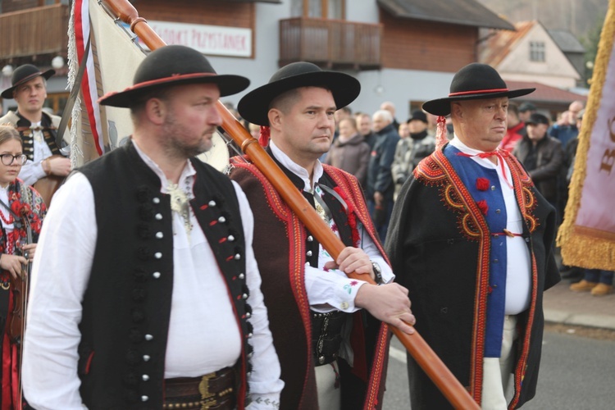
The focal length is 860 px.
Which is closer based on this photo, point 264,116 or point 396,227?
point 264,116

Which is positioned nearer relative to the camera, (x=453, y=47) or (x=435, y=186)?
(x=435, y=186)

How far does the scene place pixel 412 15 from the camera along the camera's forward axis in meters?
28.2

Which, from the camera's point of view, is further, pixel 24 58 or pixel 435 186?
pixel 24 58

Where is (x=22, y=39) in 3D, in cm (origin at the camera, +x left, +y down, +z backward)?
(813, -472, -2442)

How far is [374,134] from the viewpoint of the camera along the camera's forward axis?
1175 cm

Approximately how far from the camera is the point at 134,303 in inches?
97.7

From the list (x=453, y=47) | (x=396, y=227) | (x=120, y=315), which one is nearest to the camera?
(x=120, y=315)

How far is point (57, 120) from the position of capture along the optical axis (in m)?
6.45

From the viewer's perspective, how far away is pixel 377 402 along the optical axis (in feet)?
11.8

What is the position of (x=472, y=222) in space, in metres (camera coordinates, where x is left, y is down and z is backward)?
(-0.81, 0.09, -4.18)

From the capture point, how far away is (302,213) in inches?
131

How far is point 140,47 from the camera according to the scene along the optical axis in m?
3.75

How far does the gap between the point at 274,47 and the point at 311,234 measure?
23228 millimetres

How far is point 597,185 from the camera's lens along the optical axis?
434 centimetres

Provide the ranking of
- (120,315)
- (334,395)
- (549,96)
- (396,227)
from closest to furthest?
(120,315), (334,395), (396,227), (549,96)

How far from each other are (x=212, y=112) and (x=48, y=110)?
4657 millimetres

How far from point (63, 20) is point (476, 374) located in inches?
824

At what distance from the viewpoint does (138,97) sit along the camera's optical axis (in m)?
2.60

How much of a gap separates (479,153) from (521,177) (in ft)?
0.93

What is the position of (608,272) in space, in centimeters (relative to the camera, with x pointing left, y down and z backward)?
(-329, 74, -934)

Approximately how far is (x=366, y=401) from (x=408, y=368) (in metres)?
0.87

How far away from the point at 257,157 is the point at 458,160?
131cm
